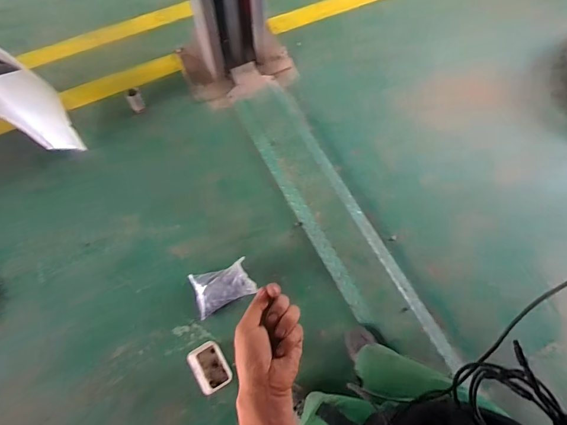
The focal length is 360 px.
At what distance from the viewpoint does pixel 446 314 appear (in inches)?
55.17

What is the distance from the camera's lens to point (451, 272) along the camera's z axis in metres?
1.47

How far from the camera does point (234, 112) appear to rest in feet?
5.73

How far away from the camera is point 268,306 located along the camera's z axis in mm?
464

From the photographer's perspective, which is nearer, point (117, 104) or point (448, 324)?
point (448, 324)

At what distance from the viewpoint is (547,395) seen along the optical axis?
43.0 centimetres

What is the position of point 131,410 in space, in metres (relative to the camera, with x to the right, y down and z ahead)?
(-0.565, 0.739, 1.353)

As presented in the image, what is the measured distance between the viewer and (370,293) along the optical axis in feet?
4.74

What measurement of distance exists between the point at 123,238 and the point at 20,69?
86.5 centimetres

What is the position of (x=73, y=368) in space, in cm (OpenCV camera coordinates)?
(-77.1, 57.4, 133.4)

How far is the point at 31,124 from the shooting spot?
4.594 feet

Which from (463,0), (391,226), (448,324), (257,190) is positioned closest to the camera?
(448,324)

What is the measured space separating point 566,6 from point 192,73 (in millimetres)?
2184

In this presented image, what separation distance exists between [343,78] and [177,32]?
0.89m

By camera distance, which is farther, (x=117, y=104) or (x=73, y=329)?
(x=117, y=104)

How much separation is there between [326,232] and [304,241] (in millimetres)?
100

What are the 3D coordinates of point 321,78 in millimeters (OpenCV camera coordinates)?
(196, -692, 1872)

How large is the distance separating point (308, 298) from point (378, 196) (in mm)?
541

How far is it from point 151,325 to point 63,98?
1.18m

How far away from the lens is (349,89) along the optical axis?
1.89 metres

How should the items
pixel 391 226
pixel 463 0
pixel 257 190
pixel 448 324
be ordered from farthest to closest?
pixel 463 0, pixel 257 190, pixel 391 226, pixel 448 324

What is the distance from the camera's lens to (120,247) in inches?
58.50
